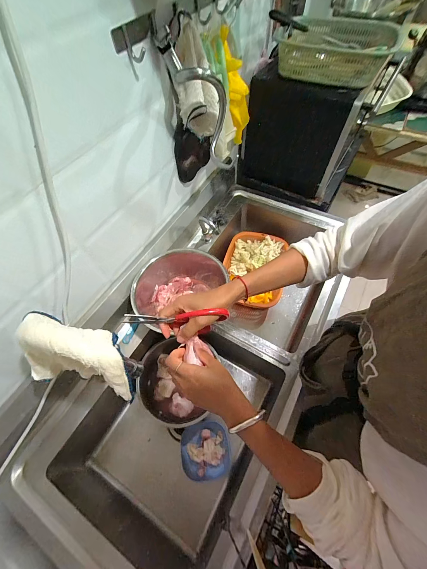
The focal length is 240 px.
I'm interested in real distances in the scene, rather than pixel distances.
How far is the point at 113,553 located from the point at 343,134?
1.27 m

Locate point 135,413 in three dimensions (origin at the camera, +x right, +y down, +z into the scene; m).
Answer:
(-0.257, 0.428, 0.778)

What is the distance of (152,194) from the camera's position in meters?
0.69

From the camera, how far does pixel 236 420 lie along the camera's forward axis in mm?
328

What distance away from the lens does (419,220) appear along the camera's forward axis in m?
0.28

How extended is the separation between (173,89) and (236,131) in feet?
0.91

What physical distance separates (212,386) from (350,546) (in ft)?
0.71

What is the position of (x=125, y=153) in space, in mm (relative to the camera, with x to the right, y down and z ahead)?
(-203, -302, 543)

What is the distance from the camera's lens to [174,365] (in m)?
0.37

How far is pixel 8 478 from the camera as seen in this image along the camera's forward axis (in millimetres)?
562

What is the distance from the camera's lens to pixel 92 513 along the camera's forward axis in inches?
21.52

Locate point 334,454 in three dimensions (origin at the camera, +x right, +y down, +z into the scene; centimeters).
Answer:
(22.3, 31.3, 43.2)

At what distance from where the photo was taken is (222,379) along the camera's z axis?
0.35 meters

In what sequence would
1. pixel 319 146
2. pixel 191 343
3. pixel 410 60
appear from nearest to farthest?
pixel 191 343, pixel 319 146, pixel 410 60

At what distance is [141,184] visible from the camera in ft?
2.08

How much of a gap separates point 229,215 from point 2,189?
2.363 feet

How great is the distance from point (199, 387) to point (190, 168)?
2.150ft

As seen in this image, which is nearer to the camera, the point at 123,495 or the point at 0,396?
the point at 0,396

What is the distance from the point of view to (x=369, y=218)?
0.36m

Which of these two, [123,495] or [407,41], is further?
[407,41]

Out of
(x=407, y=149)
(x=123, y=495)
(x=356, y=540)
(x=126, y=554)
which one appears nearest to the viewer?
(x=356, y=540)

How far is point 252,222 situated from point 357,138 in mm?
694

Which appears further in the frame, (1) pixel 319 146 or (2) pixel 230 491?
(1) pixel 319 146
